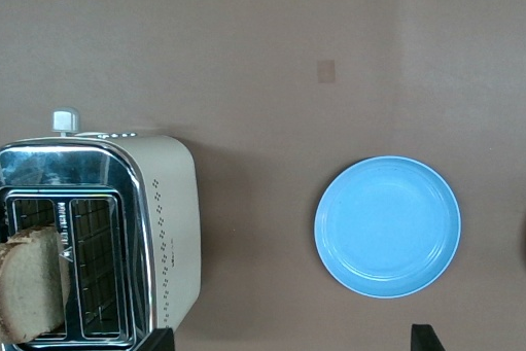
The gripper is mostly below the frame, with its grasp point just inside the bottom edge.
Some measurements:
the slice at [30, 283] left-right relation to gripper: left
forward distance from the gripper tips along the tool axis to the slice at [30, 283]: 7.7 in
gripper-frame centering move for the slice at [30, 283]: left by 10.2 in and down by 1.8 in
